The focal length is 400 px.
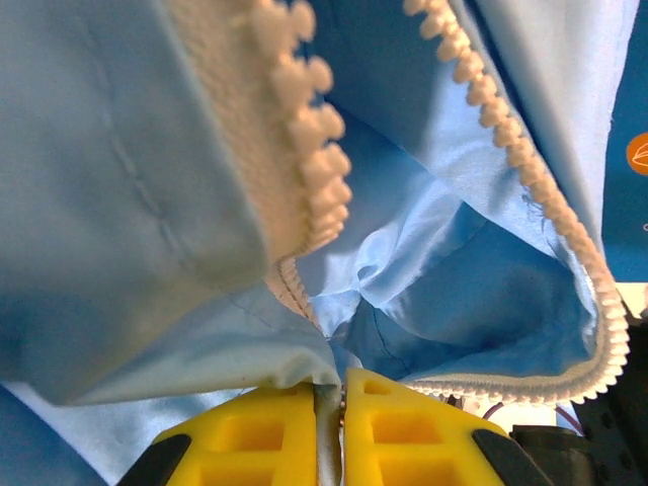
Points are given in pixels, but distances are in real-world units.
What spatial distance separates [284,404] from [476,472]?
3.5 cm

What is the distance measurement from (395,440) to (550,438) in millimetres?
385

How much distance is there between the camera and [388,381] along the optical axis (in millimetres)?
82

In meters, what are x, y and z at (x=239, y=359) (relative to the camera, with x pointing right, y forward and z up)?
(-0.017, 0.079, -0.023)

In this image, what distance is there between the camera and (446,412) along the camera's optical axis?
0.069 m

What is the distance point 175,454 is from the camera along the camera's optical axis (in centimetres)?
5.9

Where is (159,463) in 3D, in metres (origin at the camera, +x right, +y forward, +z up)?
(-0.024, 0.056, -0.032)

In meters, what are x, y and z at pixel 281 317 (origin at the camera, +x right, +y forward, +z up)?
(-0.009, 0.084, -0.016)

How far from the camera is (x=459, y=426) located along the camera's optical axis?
2.54 inches

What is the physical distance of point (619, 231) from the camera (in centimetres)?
59.1

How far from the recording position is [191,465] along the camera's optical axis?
0.056m

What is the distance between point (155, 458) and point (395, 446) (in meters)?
0.036

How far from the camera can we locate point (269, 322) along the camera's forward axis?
0.083 metres

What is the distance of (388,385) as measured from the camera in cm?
8.0

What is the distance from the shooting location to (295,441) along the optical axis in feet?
0.202
